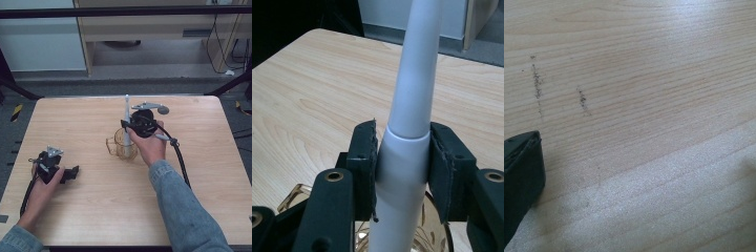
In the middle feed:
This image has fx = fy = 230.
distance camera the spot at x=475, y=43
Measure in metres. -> 1.371m
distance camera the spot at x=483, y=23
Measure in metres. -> 1.445m
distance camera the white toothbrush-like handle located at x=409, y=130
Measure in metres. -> 0.084m
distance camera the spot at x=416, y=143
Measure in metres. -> 0.085m
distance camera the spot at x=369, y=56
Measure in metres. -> 0.393m
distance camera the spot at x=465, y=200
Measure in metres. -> 0.075m
